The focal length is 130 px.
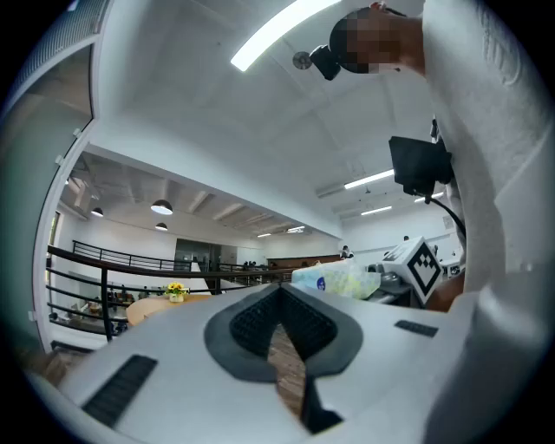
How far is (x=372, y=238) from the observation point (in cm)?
510.4

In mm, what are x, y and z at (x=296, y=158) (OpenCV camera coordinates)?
(487, -1664, 3249)

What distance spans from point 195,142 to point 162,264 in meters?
6.029

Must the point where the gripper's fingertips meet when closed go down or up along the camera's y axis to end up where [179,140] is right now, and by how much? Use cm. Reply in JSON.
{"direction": "up", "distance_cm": 120.6}

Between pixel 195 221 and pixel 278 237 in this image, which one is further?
pixel 278 237

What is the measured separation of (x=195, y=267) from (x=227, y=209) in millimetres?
3086

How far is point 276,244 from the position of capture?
7.780m

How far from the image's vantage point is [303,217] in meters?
3.435

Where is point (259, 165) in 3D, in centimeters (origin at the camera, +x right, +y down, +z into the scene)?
(-37.2, -116.6, 258.8)

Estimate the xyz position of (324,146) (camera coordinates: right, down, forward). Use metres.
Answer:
(1.147, -1.816, 2.856)

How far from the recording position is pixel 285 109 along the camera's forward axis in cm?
201.9

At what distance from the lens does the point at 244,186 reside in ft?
6.971

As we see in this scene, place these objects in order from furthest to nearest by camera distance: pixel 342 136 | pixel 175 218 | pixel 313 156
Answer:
pixel 175 218
pixel 313 156
pixel 342 136

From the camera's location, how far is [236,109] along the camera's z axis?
195.8cm

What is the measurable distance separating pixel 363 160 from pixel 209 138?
3770 mm

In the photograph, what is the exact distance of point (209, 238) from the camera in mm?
6343

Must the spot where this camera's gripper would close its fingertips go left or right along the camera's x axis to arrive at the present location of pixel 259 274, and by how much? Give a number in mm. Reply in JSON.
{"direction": "left", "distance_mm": 302}

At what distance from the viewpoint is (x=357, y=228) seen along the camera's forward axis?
5.613 m

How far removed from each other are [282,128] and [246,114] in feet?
2.584

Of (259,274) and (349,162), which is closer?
(259,274)

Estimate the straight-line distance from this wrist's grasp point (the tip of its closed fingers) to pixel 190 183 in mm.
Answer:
1942

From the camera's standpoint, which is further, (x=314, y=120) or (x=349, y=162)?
(x=349, y=162)

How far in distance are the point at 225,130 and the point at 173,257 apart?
598.8 centimetres

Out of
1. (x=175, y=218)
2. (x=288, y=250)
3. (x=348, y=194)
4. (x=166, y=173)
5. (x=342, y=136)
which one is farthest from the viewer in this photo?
(x=288, y=250)

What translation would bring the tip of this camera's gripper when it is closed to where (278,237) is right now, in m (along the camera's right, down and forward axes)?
(0.060, 0.901, 7.695)

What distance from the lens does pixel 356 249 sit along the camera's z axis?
539.4cm

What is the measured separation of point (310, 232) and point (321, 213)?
2540 millimetres
